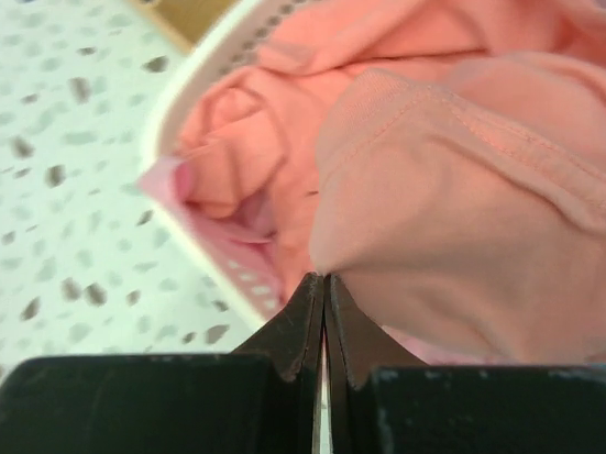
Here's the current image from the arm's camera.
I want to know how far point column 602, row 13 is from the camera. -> 0.190 m
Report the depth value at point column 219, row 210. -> 0.279 m
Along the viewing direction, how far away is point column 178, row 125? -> 0.284 m
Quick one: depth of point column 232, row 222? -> 0.288 m
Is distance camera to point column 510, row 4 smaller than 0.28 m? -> Yes
